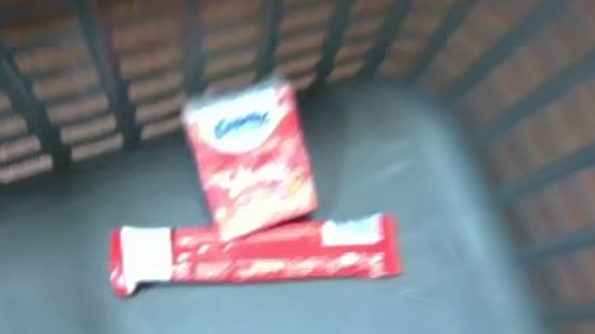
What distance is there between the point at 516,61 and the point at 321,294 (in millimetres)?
159

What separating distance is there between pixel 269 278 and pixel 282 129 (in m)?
0.085

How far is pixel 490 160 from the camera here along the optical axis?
0.341 meters

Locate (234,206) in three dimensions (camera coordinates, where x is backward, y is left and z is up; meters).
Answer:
(-0.324, 0.032, -0.020)

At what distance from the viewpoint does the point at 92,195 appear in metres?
0.344

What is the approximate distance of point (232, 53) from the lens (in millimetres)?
287

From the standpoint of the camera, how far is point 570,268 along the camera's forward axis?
12.15 inches

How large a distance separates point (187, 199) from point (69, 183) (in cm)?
6.2

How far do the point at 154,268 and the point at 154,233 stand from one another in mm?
18

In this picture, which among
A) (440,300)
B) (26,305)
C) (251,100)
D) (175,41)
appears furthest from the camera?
(440,300)

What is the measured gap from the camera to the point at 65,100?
27.4cm

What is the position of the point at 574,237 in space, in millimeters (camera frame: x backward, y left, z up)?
(-299, -133, -34)

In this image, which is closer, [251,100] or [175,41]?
[175,41]

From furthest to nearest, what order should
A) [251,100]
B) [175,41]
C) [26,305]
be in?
[26,305], [251,100], [175,41]

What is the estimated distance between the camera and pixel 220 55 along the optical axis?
0.936 feet

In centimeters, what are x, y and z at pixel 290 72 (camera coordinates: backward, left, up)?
(-32.9, 0.3, 4.9)

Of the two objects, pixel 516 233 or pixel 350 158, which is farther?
pixel 350 158

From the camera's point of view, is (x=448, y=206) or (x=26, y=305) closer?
(x=26, y=305)

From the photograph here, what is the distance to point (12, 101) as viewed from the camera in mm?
260

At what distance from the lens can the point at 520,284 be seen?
349 mm

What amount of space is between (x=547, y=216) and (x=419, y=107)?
0.101 meters

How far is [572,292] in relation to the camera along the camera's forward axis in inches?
12.28

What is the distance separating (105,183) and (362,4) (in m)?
0.168
